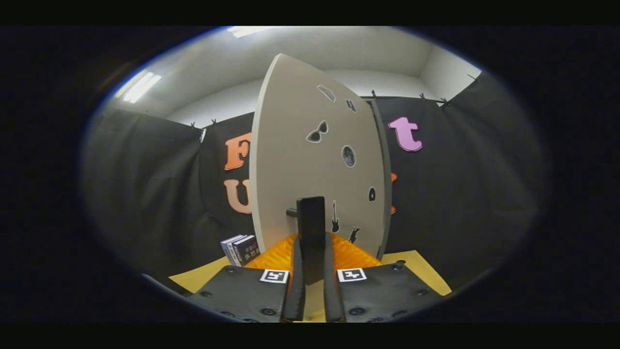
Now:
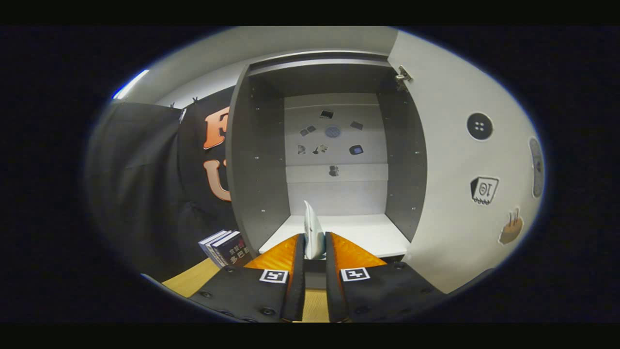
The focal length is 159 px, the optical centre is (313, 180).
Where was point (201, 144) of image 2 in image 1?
[222, 165]
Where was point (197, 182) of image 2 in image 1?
[215, 196]
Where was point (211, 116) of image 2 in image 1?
[230, 141]
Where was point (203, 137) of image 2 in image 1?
[224, 159]
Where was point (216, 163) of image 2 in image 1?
[235, 182]
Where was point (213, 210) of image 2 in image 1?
[227, 220]
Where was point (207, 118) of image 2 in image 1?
[227, 142]
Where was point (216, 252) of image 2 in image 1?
[234, 250]
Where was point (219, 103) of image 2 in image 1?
[238, 129]
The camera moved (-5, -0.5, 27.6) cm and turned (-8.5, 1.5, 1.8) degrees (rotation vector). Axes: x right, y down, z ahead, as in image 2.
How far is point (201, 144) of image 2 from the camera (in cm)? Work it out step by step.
In image 1: (222, 165)
Lens distortion: too large to triangulate
Depth by eye ≈ 87.5 cm
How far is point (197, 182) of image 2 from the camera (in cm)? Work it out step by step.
In image 1: (215, 196)
Lens distortion: too large to triangulate
Depth by eye ≈ 90.1 cm
